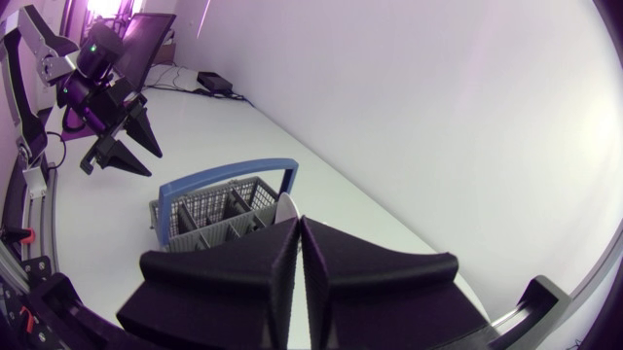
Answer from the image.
1. Along the viewing direction, how far away is the point at (x=349, y=188)?
29.6 inches or so.
2. What distance is there between the point at (x=322, y=157) and the point at (x=280, y=153)?
Roughly 7.0 inches in a straight line.
3. What's the z-distance of the point at (x=356, y=211) from the camera?
That's 25.6 inches.
4. How far from the camera would you say the point at (x=169, y=78) is?
About 40.7 inches.
